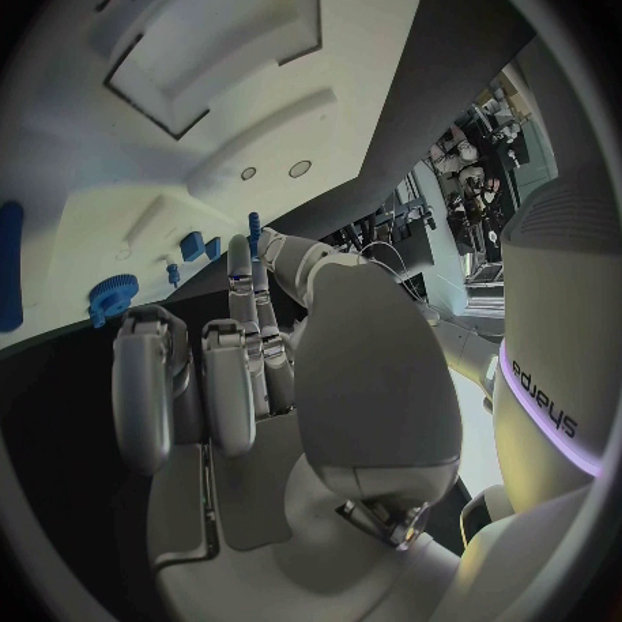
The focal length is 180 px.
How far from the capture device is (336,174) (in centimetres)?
19.8

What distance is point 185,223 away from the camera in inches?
4.91

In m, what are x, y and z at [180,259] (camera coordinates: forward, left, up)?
(0.172, 0.148, 0.047)

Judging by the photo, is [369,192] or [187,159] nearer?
[187,159]

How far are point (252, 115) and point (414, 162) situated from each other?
32.6 cm

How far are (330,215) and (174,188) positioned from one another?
0.34m

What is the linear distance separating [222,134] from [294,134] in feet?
0.15

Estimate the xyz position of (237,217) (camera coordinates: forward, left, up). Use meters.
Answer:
(0.169, 0.076, 0.078)

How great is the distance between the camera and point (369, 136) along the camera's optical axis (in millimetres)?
144

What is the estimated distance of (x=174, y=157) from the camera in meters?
0.07

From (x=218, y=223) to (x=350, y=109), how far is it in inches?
5.63

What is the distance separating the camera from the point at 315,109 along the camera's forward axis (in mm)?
85

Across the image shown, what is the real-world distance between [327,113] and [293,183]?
78mm

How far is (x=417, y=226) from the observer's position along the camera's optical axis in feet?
4.28

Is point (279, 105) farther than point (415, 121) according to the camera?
No

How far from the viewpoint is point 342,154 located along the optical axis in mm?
158

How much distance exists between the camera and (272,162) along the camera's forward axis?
11.8cm

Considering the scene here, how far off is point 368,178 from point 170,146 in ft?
0.96

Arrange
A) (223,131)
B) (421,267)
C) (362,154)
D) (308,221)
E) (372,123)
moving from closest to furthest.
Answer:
(223,131) < (372,123) < (362,154) < (308,221) < (421,267)

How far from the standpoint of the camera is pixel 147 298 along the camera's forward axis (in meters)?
0.22

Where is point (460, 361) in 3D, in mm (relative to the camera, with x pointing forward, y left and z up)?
(363, -374, -102)

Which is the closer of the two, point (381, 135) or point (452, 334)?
point (381, 135)

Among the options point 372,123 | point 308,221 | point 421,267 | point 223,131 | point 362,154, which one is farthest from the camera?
point 421,267
